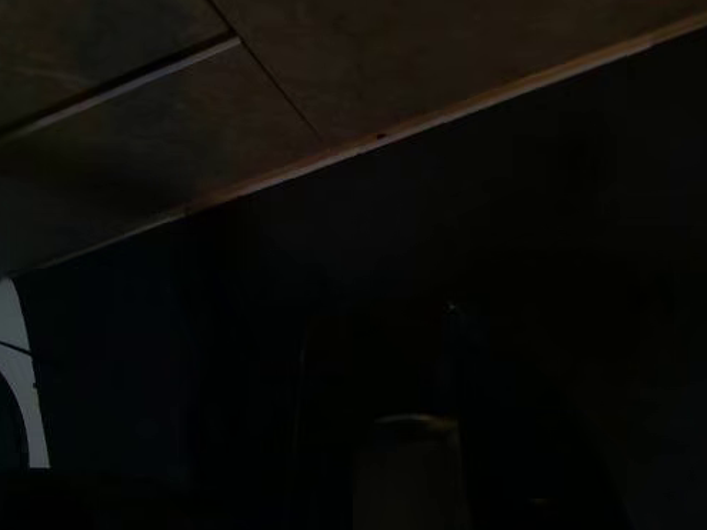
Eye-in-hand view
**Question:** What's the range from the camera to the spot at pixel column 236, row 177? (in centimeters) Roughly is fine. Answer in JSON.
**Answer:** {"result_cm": 60}

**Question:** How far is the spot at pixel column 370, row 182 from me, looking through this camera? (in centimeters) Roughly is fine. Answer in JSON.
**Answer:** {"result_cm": 64}

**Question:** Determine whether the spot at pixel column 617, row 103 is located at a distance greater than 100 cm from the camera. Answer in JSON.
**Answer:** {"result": false}

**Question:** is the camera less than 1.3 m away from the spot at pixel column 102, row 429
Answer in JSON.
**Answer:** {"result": true}

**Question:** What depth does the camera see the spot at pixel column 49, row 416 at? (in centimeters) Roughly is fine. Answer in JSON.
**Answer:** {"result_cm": 70}

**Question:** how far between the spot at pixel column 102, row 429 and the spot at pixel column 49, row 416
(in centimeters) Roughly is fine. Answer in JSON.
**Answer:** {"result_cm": 7}

